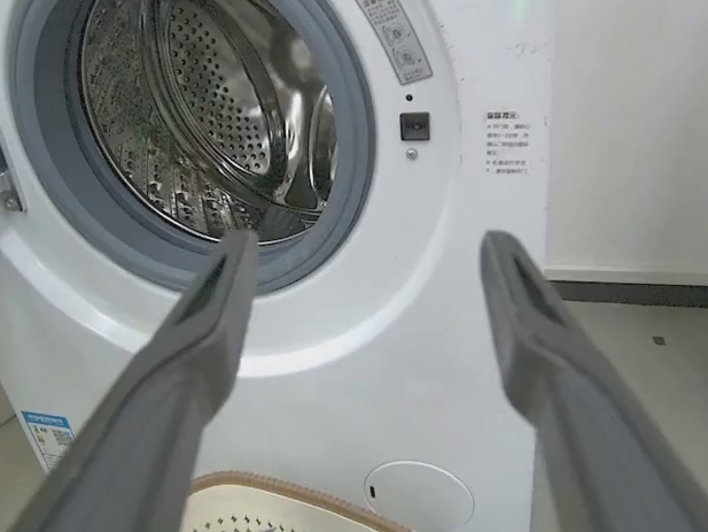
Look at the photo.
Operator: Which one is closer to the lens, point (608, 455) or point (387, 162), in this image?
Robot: Point (608, 455).
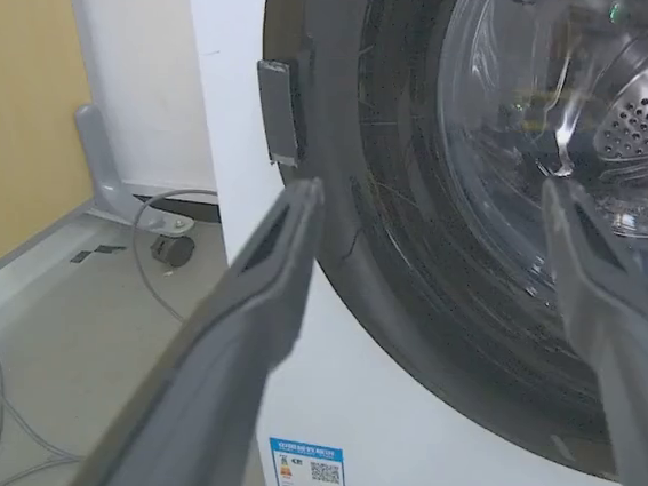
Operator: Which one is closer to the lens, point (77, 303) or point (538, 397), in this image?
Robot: Point (538, 397).
